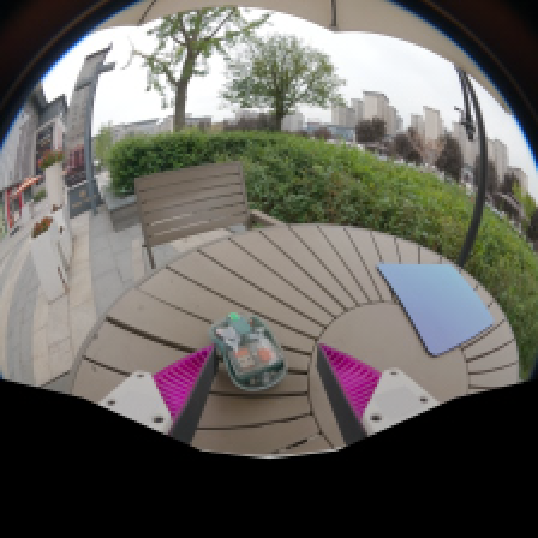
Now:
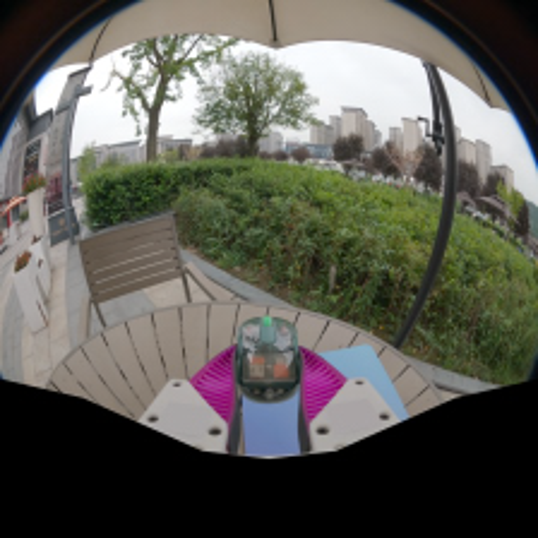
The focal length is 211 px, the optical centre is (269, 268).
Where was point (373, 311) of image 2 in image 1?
hidden
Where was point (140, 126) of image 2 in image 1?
[166, 99]
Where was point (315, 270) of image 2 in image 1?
hidden
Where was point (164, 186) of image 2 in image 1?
[196, 154]
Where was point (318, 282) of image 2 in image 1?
hidden
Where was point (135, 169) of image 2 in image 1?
[167, 137]
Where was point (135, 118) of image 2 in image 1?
[161, 93]
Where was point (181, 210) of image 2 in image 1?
hidden
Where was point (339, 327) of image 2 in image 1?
[428, 252]
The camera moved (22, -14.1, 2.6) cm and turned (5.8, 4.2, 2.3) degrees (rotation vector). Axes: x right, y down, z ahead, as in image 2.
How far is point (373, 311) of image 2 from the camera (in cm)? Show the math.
In image 1: hidden, so can't triangulate
Depth by eye ~ 138.9 cm
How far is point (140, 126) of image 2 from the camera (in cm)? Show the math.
In image 1: (166, 99)
Lens distortion: too large to triangulate
Depth by eye ~ 348.2 cm
